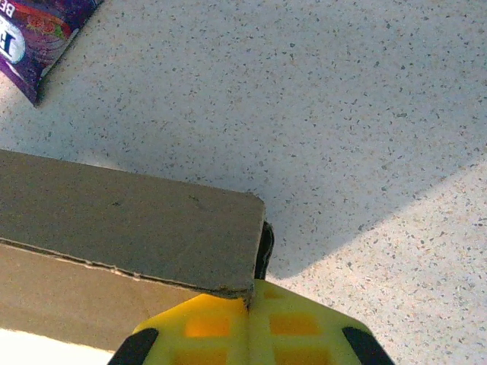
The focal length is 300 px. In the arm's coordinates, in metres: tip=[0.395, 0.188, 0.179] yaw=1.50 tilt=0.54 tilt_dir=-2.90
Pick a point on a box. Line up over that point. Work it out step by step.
Box: at (105, 247)
Spot straight below the gripper: (283, 235)
Gap right in the image ≈ -0.040 m
Gap up in the image ≈ 0.016 m, ignoring height (the point only appears below the landing spot because of the viewpoint)
Image right, in the arm's axes = (cos(yaw), sin(yaw)) = (cos(1.50), sin(1.50)) = (0.071, 0.997)
Image up, in the arm's axes = (-sin(yaw), cos(yaw)) = (-0.997, 0.071)
Move = gap right * image right + gap up * image up = -0.040 * (0.071, 0.997) + 0.016 * (-0.997, 0.071) = (-0.019, -0.039) m
New position = tip + move = (0.395, 0.188) + (-0.019, -0.039) = (0.376, 0.149) m
Distance to move = sqrt((-0.019)^2 + (-0.039)^2) = 0.043 m
Lined up already (within 0.02 m)? 0.043 >= 0.02, so no
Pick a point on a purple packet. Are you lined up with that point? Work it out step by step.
Purple packet: at (38, 28)
Spot straight below the gripper: (283, 235)
Gap right in the image ≈ -0.220 m
Gap up in the image ≈ 0.192 m
Image right, in the arm's axes = (cos(yaw), sin(yaw)) = (cos(1.50), sin(1.50)) = (0.071, 0.997)
Image up, in the arm's axes = (-sin(yaw), cos(yaw)) = (-0.997, 0.071)
Move = gap right * image right + gap up * image up = -0.220 * (0.071, 0.997) + 0.192 * (-0.997, 0.071) = (-0.207, -0.206) m
New position = tip + move = (0.395, 0.188) + (-0.207, -0.206) = (0.188, -0.018) m
Distance to move = sqrt((-0.207)^2 + (-0.206)^2) = 0.292 m
Lined up (within 0.02 m)? 0.292 >= 0.02, so no
